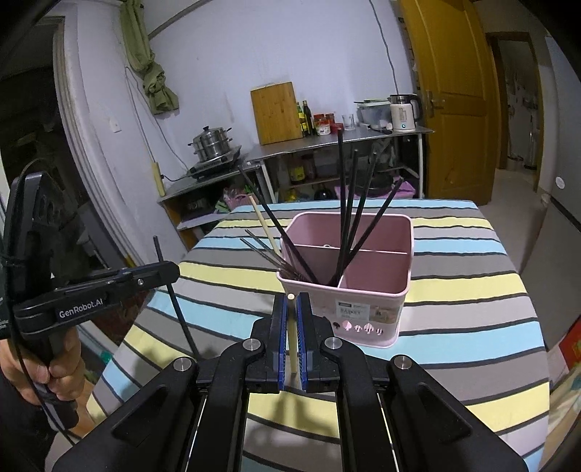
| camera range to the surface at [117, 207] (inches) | 38.9 |
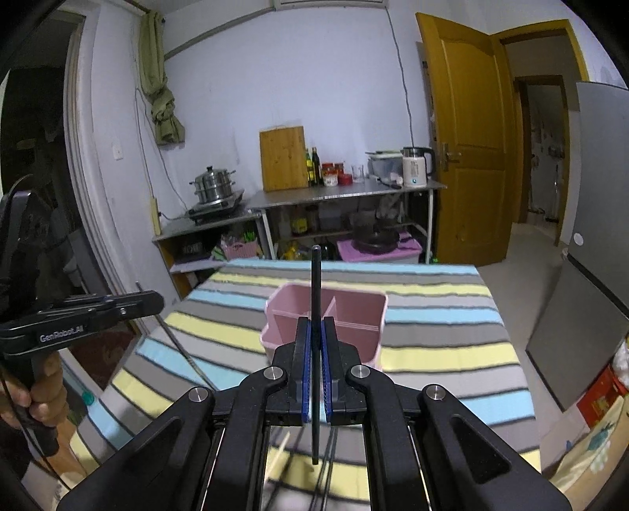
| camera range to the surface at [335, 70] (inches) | 50.5 |
